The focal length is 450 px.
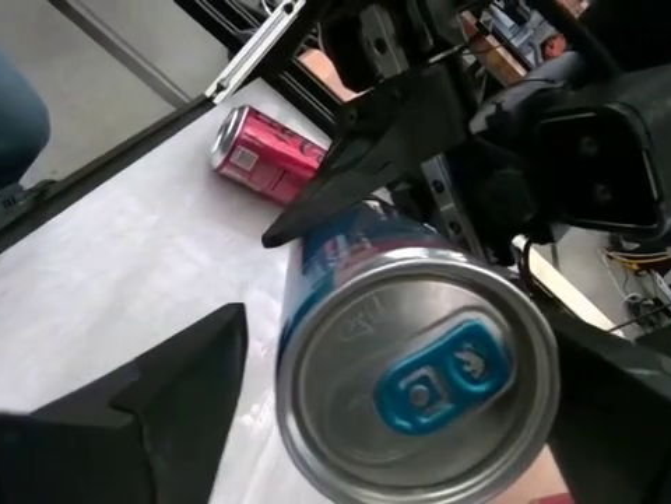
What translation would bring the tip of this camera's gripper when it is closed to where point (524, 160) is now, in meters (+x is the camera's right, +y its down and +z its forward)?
(0.066, -0.054, 0.068)

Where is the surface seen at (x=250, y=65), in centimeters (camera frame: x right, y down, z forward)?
(-9.2, -20.4, 48.8)

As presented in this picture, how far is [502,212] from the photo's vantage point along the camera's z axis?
0.617ft

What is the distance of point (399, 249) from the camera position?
83mm

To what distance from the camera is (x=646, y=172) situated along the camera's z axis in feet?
0.49

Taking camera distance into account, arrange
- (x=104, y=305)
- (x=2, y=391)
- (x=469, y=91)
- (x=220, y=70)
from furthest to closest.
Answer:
(x=220, y=70), (x=104, y=305), (x=2, y=391), (x=469, y=91)

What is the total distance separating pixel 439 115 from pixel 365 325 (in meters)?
0.11

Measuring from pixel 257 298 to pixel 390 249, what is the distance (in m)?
0.30

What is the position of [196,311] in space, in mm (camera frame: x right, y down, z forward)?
(-102, 43, 328)

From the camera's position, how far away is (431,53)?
173 millimetres

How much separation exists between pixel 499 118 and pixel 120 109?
54.41 inches

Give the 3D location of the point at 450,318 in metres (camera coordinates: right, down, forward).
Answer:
(0.021, 0.012, 0.081)

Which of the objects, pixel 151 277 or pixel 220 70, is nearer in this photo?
pixel 151 277

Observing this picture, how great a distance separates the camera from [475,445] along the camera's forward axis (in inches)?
3.34

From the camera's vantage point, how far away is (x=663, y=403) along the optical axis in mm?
65

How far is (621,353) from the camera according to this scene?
80 mm

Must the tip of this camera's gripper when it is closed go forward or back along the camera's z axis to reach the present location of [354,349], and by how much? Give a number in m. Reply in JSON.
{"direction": "back", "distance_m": 0.027}

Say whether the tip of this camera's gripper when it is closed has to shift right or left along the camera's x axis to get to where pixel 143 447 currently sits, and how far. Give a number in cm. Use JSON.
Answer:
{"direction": "left", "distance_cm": 3.3}

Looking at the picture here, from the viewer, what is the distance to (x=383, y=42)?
0.590ft

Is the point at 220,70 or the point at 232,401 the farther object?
the point at 220,70

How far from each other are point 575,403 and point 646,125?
108 mm

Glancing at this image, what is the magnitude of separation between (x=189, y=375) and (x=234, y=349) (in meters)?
0.02

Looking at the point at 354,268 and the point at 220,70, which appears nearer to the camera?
the point at 354,268

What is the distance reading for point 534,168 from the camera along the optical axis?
179 mm

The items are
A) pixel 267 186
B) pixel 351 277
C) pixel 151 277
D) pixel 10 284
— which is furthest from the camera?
pixel 267 186

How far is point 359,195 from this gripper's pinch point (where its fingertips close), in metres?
0.06
